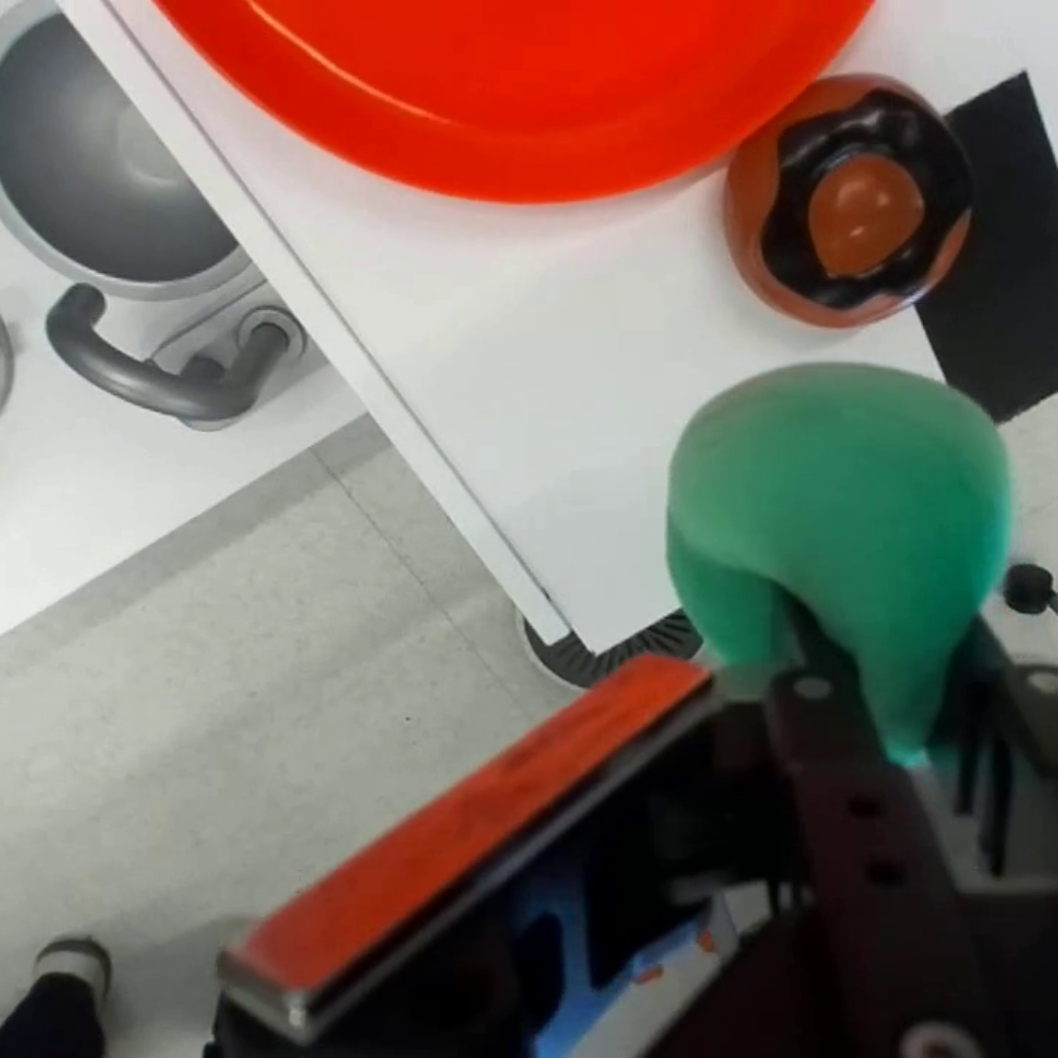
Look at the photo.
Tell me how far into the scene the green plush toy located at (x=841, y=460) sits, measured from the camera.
approximately 15.2 centimetres
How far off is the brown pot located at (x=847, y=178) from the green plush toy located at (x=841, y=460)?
approximately 12.7 centimetres
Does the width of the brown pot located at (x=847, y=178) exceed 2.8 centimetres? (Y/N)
Y
